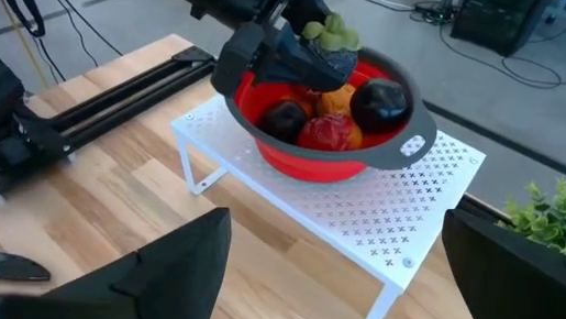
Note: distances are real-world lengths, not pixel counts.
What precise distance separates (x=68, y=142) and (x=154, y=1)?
104.79 inches

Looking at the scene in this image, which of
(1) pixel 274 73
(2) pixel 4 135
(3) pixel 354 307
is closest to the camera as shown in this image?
(1) pixel 274 73

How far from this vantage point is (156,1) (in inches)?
112.32

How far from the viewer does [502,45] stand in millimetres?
2590

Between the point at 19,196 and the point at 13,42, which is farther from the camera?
the point at 13,42

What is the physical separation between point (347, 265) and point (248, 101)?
248 mm

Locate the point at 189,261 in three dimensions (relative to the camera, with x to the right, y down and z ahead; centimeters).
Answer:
(-2.0, 2.2, 7.9)

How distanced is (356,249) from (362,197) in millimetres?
61

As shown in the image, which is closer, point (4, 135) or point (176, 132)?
point (176, 132)

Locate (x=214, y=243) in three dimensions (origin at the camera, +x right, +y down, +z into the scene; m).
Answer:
(-0.017, 0.022, 0.093)

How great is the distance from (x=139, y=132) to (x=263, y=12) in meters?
0.411

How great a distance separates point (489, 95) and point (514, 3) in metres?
0.860

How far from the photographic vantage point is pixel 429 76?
226.5cm

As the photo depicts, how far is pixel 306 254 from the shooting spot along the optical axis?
477mm

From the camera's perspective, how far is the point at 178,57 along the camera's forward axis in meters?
0.743

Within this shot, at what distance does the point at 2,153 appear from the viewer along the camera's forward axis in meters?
0.513

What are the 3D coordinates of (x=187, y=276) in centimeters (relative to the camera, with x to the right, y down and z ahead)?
(-2.1, 2.5, 7.8)

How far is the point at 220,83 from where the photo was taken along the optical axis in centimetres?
27.7

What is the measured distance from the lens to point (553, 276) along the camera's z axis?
2.46 inches

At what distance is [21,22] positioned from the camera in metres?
1.263

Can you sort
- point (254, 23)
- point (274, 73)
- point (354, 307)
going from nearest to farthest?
point (254, 23) → point (274, 73) → point (354, 307)

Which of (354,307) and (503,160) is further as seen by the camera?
(503,160)

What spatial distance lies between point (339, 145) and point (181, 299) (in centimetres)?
27.5
